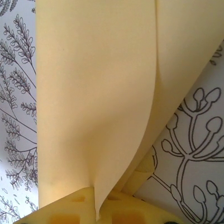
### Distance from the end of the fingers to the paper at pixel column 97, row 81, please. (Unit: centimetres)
5.1 centimetres.

